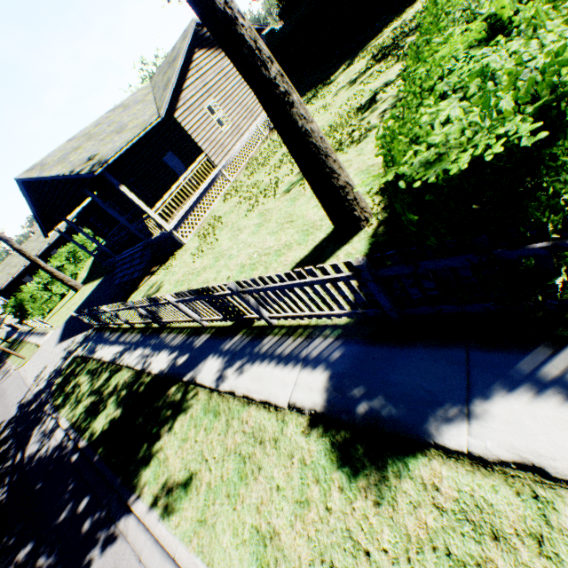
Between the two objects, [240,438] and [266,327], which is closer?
[240,438]

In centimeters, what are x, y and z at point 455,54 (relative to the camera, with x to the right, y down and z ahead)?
(190, -253, 313)

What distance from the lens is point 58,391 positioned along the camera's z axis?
36.4ft

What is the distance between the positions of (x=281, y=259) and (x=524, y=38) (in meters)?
5.41

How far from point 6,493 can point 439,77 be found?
13.9m

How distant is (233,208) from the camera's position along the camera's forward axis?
1273 centimetres

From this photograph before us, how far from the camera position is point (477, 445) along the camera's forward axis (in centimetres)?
257

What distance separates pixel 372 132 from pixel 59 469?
41.8ft

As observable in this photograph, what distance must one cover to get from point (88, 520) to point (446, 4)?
10.6 metres

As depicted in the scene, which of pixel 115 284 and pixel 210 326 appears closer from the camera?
pixel 210 326

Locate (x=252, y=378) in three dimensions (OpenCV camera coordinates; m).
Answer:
(-0.54, 1.63, 4.91)

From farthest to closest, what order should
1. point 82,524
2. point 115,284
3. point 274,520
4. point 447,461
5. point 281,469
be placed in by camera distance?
point 115,284, point 82,524, point 281,469, point 274,520, point 447,461

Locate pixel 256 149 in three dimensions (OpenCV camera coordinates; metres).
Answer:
(-1.79, -8.59, 18.14)

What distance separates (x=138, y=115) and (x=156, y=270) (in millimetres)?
7718

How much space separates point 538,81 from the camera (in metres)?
1.79

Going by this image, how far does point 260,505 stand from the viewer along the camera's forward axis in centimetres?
343

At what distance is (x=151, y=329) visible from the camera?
9.22m

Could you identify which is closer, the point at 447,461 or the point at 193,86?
the point at 447,461

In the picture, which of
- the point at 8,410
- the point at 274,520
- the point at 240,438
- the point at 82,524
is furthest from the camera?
the point at 8,410

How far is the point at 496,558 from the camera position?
2104mm

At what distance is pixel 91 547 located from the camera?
4863 millimetres

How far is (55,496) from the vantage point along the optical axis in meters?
6.60

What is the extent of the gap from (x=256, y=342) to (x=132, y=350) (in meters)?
5.75
